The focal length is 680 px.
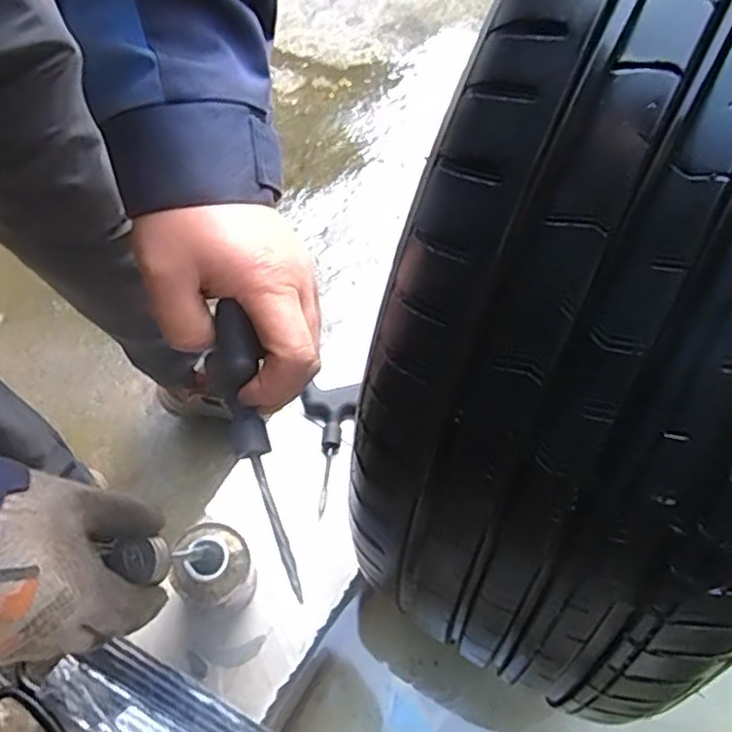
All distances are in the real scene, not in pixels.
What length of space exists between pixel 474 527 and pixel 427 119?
3.926 feet

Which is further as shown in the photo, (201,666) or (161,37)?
(201,666)

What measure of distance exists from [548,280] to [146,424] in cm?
91.2

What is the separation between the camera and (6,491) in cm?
36.9

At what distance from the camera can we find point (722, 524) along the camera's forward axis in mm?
269

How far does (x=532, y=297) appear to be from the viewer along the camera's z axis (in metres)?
0.28

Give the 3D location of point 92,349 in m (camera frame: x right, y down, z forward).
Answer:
(-0.460, -0.027, 1.152)

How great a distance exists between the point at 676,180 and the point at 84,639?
0.38 metres

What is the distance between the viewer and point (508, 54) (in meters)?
0.29

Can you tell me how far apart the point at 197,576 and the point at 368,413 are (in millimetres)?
241

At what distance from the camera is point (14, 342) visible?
1142 mm

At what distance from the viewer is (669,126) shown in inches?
9.83

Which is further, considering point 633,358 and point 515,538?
point 515,538

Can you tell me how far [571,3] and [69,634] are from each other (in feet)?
1.29

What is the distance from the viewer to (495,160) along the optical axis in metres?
0.29

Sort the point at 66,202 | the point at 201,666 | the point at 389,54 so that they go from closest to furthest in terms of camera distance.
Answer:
the point at 201,666 → the point at 66,202 → the point at 389,54

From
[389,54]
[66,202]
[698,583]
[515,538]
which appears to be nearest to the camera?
[698,583]

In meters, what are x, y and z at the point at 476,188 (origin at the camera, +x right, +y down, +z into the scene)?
(0.047, -0.075, 0.289)

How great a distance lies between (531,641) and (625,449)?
0.14 meters

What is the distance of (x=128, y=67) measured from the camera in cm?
32.4

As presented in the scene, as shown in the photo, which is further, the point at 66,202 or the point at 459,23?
the point at 459,23

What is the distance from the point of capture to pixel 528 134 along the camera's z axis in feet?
0.91

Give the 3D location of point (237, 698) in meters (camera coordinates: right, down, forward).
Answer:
(-0.106, 0.276, 0.566)
